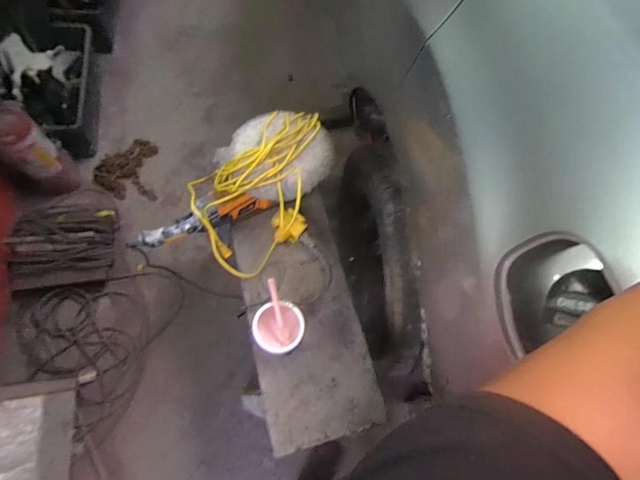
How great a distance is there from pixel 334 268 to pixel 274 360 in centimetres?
25.0

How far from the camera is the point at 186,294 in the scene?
137.0 cm

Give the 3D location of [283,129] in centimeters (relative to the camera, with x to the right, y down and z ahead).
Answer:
(-8.1, -24.8, 78.9)

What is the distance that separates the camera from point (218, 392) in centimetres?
135.2

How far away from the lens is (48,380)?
1.135 m

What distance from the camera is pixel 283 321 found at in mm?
741

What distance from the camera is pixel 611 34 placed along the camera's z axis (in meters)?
0.329

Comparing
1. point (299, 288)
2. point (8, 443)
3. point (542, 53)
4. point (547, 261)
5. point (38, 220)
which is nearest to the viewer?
point (542, 53)

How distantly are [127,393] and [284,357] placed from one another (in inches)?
32.34

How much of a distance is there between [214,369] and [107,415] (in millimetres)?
368

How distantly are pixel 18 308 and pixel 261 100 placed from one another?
1.370 meters

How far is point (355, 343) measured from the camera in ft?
2.610

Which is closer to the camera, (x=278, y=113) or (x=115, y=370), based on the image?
(x=278, y=113)

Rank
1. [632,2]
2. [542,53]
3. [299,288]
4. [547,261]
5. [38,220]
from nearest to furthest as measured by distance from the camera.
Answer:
[632,2] → [542,53] → [547,261] → [299,288] → [38,220]

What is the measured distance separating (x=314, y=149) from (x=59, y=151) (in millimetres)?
1219

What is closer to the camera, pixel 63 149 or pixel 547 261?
pixel 547 261

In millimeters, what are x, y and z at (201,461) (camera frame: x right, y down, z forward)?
(-415, 775, 1229)

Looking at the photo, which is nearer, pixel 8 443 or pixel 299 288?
pixel 299 288

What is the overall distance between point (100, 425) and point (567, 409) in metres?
1.453

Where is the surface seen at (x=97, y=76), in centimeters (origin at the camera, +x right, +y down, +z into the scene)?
(-106.1, -78.1, 167.3)

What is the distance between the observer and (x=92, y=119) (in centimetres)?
158.2

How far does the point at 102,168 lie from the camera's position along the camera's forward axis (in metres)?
1.502

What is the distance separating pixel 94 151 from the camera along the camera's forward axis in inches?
61.56
